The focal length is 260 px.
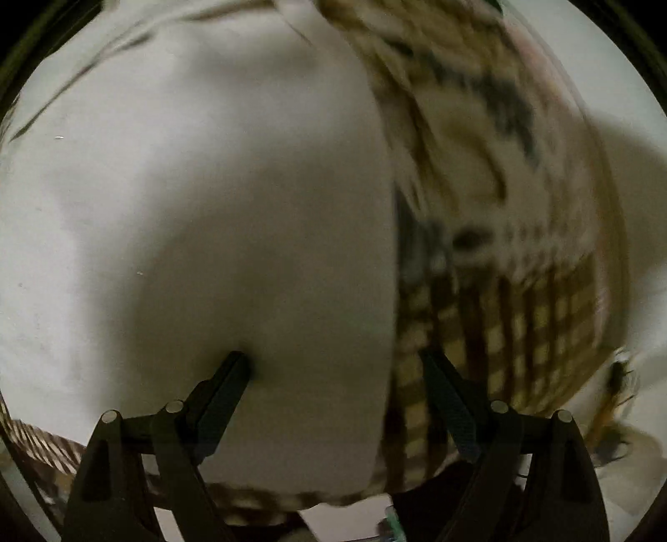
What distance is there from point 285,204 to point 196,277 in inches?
1.78

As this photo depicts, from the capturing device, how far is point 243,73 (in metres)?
0.08

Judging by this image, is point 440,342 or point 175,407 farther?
point 440,342

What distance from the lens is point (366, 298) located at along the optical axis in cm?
9.9

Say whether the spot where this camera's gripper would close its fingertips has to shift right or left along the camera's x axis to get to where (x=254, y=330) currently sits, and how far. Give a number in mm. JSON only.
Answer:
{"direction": "left", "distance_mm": 30}

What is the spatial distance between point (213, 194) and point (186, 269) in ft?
0.10

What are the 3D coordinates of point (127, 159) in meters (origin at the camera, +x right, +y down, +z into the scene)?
(-0.095, -0.058, 0.080)

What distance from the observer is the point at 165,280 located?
0.09 metres

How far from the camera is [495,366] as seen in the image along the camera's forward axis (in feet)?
0.35

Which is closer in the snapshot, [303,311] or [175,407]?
[175,407]

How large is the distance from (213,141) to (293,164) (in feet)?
0.12

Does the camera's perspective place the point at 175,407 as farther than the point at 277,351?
No

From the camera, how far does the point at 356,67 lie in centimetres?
9.0

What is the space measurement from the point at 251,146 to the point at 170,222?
0.148 feet

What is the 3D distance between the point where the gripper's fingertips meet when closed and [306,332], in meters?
0.04

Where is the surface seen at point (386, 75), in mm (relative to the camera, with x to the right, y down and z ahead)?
(27, -102, 92)

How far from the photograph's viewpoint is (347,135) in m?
0.09

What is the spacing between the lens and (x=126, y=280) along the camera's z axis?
3.37 inches

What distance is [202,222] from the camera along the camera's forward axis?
3.51 inches

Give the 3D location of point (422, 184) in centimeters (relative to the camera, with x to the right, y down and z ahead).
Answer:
(3.9, -4.2, 9.8)

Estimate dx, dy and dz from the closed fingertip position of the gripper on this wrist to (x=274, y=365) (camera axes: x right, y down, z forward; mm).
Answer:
(-22, -2, -33)

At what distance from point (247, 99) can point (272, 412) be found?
0.449 ft

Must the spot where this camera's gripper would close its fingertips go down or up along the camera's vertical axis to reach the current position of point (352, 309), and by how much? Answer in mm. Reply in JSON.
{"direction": "up", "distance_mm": 24}

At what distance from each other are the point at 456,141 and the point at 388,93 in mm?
40

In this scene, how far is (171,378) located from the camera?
0.299 feet
